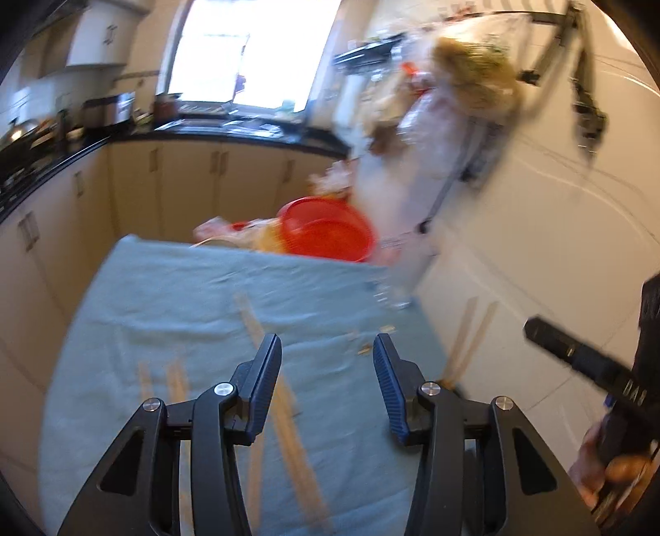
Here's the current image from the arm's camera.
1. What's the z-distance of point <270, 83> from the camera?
Approx. 55 inches
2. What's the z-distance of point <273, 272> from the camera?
Approx. 20 inches
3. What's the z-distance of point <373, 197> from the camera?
Approx. 41 inches
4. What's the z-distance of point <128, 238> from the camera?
Approx. 17 inches
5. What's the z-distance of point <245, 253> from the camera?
Approx. 21 inches
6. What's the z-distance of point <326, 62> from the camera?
Approx. 52 inches
